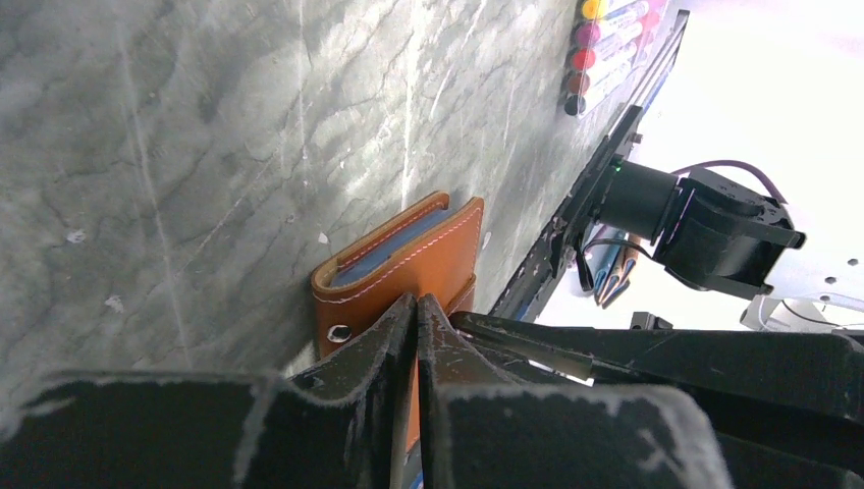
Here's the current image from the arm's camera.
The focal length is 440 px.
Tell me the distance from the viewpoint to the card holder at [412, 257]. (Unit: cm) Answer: roughly 14.2 cm
